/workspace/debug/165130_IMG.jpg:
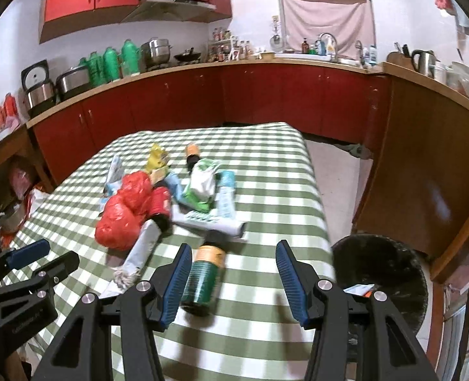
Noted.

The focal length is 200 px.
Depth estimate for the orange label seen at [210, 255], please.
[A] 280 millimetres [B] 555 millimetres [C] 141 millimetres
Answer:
[C] 141 millimetres
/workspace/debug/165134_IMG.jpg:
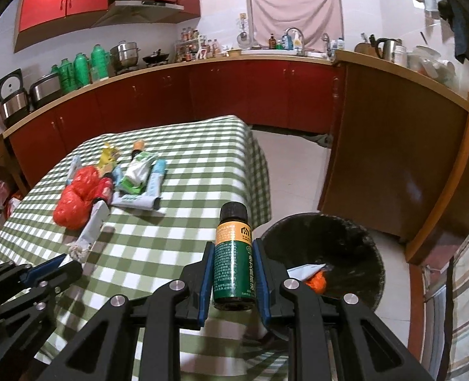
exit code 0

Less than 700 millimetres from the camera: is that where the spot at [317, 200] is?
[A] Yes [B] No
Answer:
[B] No
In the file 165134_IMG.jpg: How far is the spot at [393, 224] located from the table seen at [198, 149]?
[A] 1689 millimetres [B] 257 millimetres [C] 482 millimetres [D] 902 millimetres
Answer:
[D] 902 millimetres
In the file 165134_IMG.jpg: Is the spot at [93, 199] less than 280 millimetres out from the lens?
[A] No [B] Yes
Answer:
[B] Yes
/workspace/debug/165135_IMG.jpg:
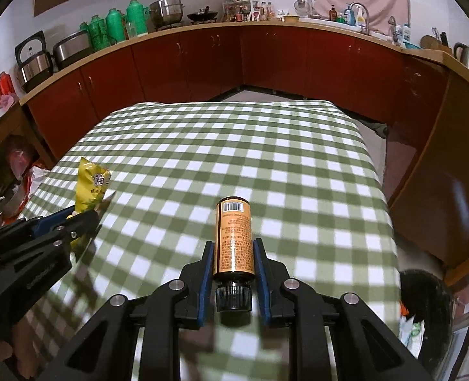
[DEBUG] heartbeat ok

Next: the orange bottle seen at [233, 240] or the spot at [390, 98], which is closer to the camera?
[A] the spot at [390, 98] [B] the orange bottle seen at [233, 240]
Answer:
[B] the orange bottle seen at [233, 240]
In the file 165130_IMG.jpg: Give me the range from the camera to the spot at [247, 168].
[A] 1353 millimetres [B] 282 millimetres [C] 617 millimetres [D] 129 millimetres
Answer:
[B] 282 millimetres
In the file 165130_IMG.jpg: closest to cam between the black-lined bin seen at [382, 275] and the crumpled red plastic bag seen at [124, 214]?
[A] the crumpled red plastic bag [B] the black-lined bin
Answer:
[A] the crumpled red plastic bag
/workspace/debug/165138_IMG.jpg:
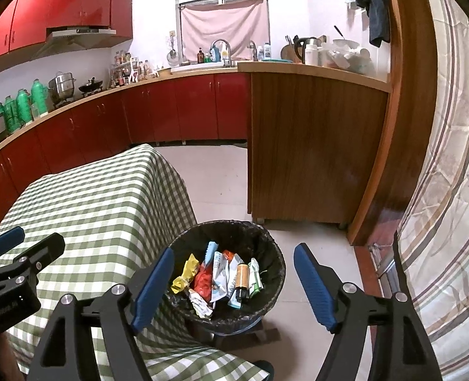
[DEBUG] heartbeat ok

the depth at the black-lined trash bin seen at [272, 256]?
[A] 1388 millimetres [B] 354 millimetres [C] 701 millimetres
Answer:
[B] 354 millimetres
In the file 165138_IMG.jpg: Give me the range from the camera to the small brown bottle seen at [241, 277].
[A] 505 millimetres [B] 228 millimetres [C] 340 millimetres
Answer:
[C] 340 millimetres
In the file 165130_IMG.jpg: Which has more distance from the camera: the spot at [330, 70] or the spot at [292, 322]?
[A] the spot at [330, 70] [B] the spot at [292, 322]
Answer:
[A] the spot at [330, 70]
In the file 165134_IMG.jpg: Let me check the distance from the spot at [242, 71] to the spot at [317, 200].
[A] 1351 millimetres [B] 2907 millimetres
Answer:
[A] 1351 millimetres
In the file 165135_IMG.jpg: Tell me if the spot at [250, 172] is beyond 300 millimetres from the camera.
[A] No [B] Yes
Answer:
[A] No
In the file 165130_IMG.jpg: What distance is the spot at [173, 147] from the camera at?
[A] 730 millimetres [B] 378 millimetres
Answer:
[B] 378 millimetres
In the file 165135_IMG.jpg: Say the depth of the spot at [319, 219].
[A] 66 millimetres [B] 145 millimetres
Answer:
[B] 145 millimetres
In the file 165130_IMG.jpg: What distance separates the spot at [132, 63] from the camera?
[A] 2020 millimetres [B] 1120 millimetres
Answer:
[B] 1120 millimetres
